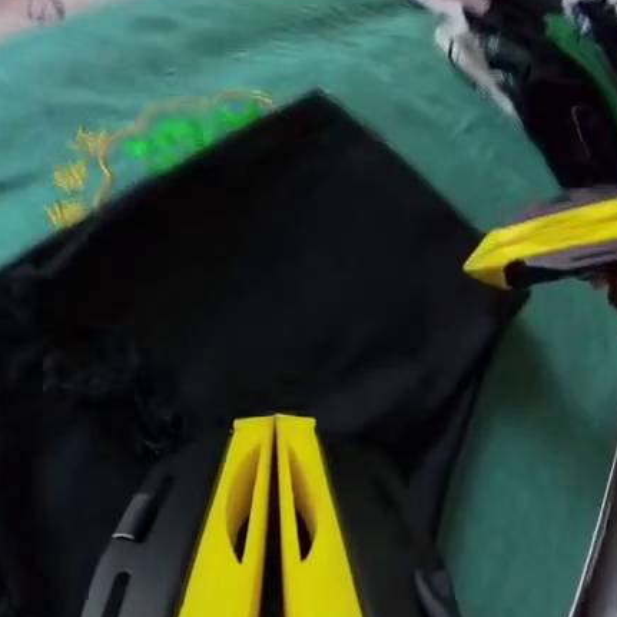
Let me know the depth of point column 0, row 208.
I'd say 304 mm.
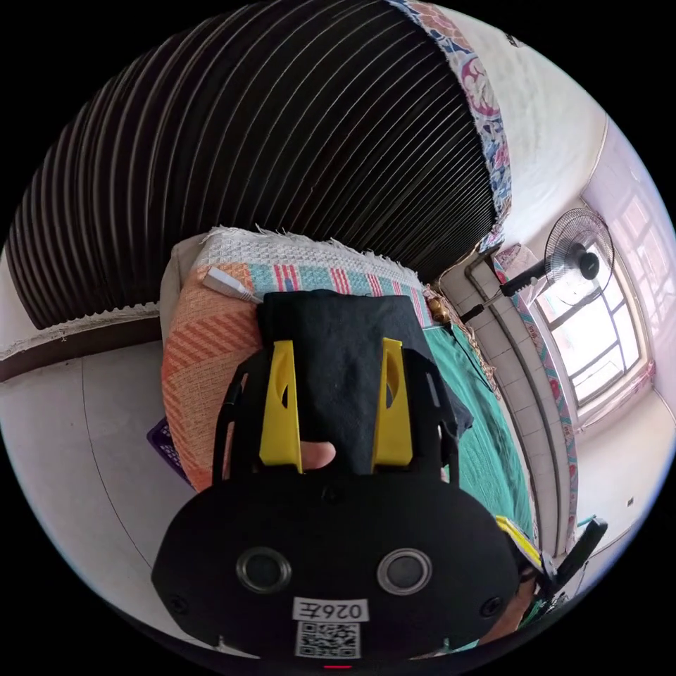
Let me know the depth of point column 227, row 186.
I'd say 260 mm.
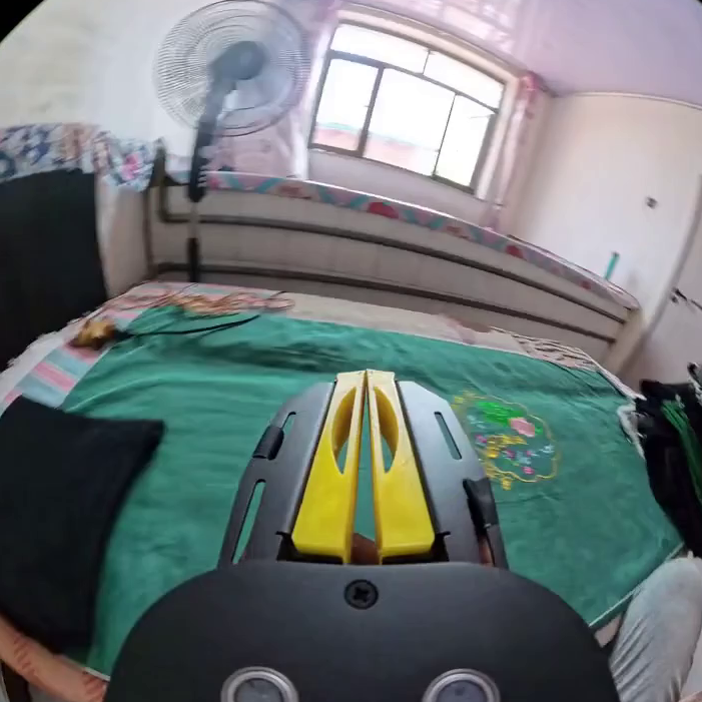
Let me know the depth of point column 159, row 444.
I'd say 448 mm.
